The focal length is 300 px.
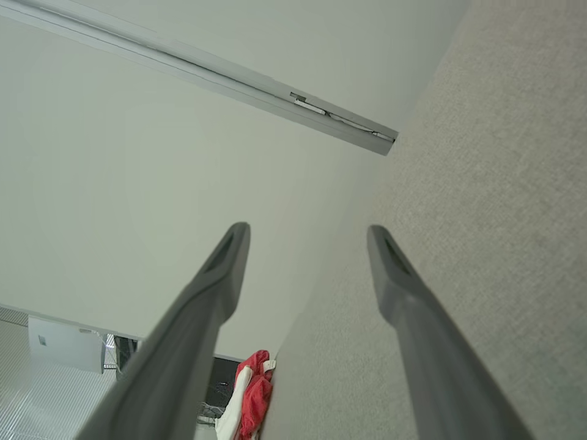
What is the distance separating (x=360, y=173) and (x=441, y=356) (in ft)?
2.277

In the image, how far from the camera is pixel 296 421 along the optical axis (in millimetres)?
391

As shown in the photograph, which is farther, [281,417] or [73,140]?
[73,140]

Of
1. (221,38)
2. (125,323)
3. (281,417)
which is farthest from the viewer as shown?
(125,323)

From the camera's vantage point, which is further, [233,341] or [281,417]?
[233,341]

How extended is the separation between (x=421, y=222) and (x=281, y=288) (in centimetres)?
77.5

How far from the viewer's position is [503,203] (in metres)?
0.173

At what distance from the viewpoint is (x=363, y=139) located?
679 millimetres

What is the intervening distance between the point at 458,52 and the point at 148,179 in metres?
0.730

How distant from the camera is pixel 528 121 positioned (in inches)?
6.80

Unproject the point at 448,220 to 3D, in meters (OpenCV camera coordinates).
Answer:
(0.117, 0.000, 0.218)

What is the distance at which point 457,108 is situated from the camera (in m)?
0.257

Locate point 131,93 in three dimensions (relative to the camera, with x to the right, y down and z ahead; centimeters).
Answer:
(-35.1, -27.6, 65.6)

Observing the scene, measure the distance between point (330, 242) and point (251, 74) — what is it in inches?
18.73

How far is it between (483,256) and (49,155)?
37.38 inches

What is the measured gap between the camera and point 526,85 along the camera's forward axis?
0.182m

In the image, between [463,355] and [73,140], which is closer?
[463,355]

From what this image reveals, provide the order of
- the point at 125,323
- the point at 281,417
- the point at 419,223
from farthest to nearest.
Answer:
1. the point at 125,323
2. the point at 281,417
3. the point at 419,223

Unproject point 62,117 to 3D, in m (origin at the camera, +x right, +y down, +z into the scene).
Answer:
(-0.532, -0.237, 0.698)

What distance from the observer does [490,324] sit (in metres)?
0.159

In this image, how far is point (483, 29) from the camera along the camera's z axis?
0.256m

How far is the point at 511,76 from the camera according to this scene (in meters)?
0.199

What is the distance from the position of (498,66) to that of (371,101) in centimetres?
43.3
